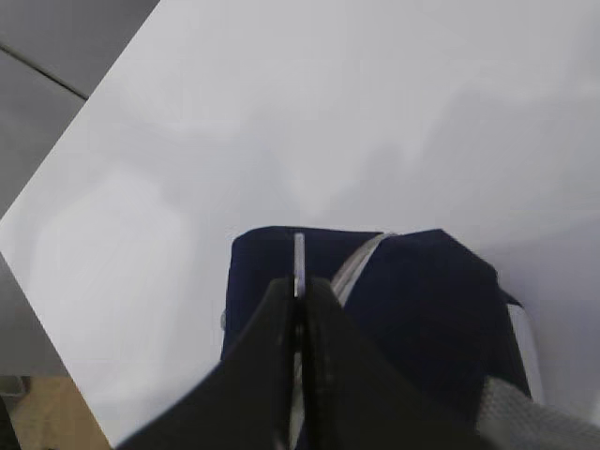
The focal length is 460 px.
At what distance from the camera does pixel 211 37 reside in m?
0.598

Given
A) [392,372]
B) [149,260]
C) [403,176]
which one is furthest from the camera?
[149,260]

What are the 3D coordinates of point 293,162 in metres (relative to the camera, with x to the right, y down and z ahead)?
(-0.009, -0.047, 0.472)

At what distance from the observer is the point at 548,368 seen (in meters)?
0.320

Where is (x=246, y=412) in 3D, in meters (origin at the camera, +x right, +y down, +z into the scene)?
(-0.008, 0.028, 0.064)

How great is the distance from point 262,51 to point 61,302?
1.279 ft

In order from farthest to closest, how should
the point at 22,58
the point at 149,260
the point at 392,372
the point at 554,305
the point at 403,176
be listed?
the point at 22,58 > the point at 149,260 > the point at 403,176 > the point at 554,305 > the point at 392,372

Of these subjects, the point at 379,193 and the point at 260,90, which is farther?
the point at 260,90

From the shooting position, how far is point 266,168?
0.486 metres

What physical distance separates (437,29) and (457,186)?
16.4 cm

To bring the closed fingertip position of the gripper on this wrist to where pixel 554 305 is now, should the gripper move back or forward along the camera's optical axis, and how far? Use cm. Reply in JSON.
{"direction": "forward", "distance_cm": 20.9}

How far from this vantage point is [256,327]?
0.294 ft

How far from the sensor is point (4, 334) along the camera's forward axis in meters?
1.246

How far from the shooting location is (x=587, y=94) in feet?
1.195

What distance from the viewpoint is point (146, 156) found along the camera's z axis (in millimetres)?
580

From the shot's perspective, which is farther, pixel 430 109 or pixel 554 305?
pixel 430 109

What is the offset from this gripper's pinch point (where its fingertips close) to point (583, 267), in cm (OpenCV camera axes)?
(20.1, 1.7, 20.8)

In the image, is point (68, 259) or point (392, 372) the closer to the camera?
point (392, 372)

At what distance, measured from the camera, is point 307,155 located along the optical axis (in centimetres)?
46.8

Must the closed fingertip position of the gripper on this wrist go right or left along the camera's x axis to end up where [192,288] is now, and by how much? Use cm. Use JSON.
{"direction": "left", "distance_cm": 11.3}

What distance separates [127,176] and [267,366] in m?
0.556

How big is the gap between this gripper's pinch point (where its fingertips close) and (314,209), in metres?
0.323

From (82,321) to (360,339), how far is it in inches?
21.07

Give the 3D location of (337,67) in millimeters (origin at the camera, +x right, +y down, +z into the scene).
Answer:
(37, -148, 487)

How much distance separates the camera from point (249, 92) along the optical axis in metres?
0.534

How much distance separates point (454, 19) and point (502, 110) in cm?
11.1

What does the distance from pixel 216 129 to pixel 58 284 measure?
28.0cm
